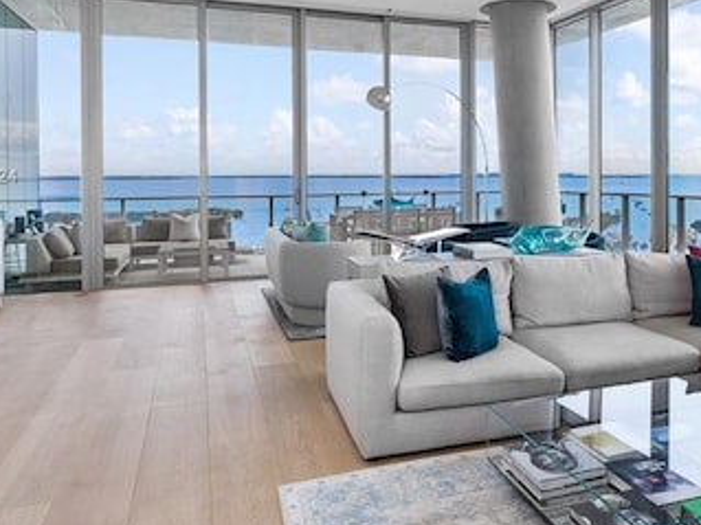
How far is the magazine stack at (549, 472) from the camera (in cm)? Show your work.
Edge pixels: (491, 457), (607, 483)
Physical span ≈ 41.1 cm
Apparent span = √((607 − 491)² + (483 − 457)²) = 119 px
Focal length ≈ 640 px
Distance = focal length × physical span ÷ apparent span = 640 × 41.1 ÷ 119 = 221.0 cm
